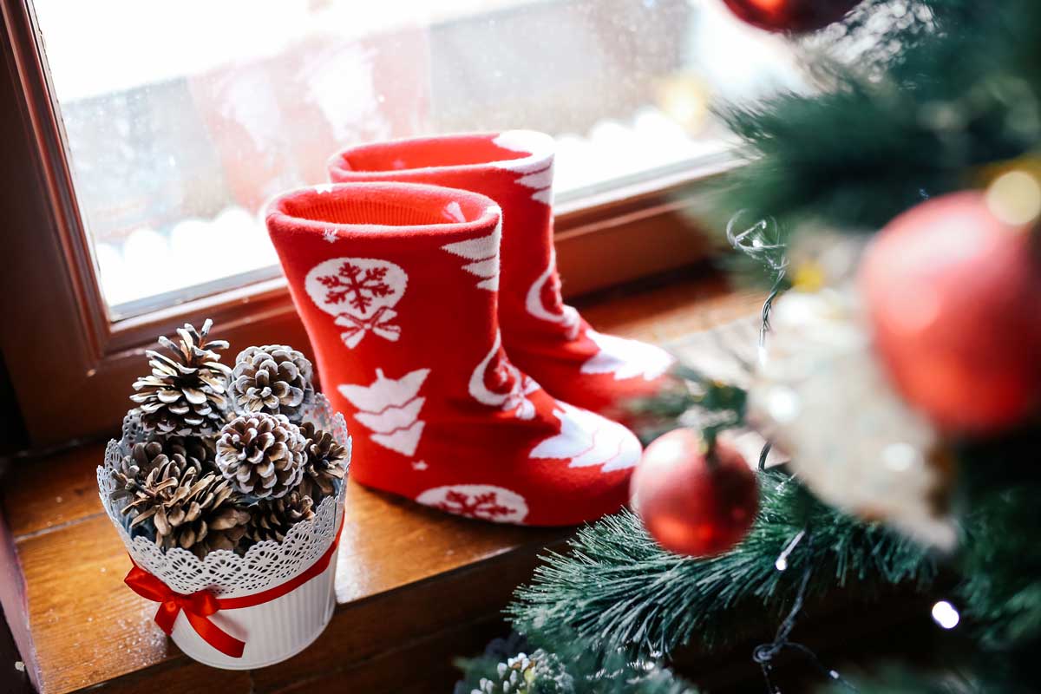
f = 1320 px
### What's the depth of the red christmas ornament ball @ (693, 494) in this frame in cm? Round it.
58 cm

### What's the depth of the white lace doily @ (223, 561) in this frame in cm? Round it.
76 cm

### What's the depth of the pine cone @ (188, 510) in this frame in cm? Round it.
75 cm

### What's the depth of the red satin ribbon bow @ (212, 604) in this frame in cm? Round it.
78 cm

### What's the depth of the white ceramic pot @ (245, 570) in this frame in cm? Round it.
76 cm

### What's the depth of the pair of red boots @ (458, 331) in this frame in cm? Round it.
86 cm

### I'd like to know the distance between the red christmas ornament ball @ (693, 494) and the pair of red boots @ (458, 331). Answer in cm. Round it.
31 cm

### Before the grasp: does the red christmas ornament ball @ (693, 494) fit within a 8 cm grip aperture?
yes

